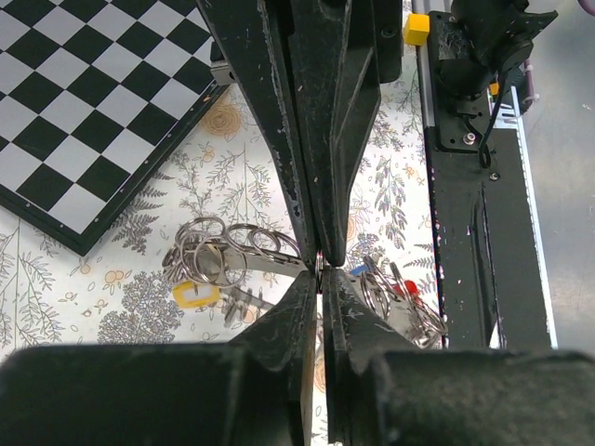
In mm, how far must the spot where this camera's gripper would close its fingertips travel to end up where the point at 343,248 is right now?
21

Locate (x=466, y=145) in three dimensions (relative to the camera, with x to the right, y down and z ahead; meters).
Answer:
(0.200, -0.092, 0.458)

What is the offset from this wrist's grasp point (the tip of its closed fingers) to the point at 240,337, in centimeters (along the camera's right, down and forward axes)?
(-2.2, 0.3, -6.7)

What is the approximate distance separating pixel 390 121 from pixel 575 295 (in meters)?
0.292

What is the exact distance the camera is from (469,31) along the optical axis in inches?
15.09

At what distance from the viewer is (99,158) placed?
398 mm

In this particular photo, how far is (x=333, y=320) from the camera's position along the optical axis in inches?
3.65

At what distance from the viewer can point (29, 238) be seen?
0.391 metres

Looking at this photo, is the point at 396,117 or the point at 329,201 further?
the point at 396,117

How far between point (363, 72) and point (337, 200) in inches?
1.92

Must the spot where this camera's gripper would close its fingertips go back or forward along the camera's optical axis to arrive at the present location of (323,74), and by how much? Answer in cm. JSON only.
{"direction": "back", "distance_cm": 3.7}

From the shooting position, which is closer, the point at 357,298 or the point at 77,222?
the point at 357,298

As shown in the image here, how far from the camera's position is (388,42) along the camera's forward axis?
0.484ft

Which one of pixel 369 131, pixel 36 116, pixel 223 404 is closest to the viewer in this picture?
pixel 223 404

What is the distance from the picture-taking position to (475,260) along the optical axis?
425mm

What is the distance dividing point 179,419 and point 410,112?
19.26 inches

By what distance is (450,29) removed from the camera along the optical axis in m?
0.482

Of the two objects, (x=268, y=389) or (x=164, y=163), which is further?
(x=164, y=163)

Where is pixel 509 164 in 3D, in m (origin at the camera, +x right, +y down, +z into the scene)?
(0.255, -0.070, 0.461)

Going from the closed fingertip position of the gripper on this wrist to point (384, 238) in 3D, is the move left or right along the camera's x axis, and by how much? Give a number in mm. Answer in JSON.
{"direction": "right", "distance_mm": 84}

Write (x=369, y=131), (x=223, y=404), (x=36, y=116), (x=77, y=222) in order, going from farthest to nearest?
(x=36, y=116), (x=77, y=222), (x=369, y=131), (x=223, y=404)

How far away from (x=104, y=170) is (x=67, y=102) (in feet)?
0.270

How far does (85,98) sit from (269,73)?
1.214 ft

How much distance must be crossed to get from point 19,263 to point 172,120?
19.3 centimetres

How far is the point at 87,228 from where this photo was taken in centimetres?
37.9

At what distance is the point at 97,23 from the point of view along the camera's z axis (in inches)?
17.32

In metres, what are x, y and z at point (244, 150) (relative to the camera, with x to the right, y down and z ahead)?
(-0.057, -0.078, 0.438)
